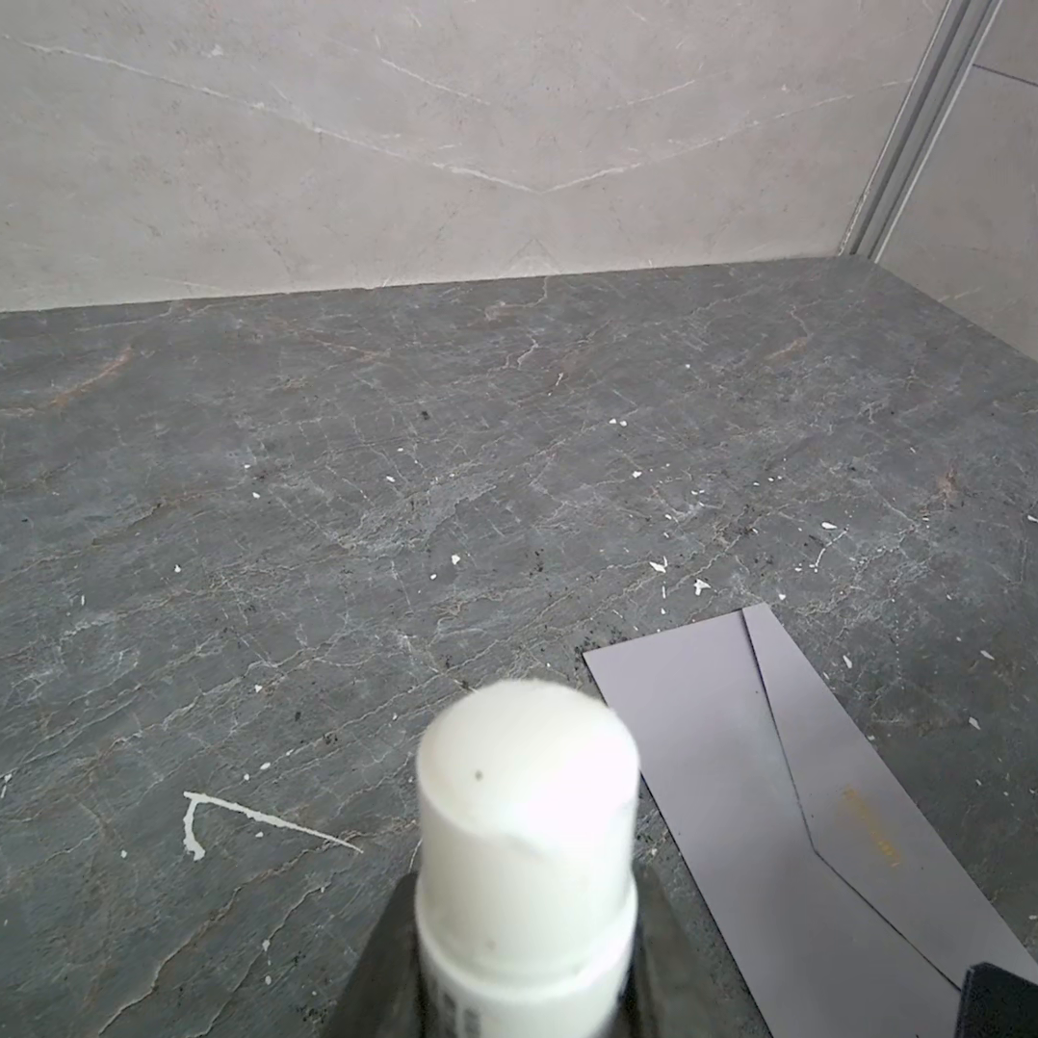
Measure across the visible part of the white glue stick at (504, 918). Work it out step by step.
True span ≈ 2.3 cm
Endpoints: (415, 917), (634, 920)
Span in pixels = √((634 - 415)² + (920 - 917)²) = 219 px
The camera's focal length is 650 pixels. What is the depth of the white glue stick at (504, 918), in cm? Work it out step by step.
Depth = focal length × true span / span in pixels = 650 × 2.3 / 219 = 6.8 cm
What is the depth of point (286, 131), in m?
0.465
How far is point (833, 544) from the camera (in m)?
0.391
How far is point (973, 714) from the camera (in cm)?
31.7
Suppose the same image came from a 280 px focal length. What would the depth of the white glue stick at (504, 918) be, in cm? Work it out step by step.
Depth = focal length × true span / span in pixels = 280 × 2.3 / 219 = 2.9 cm
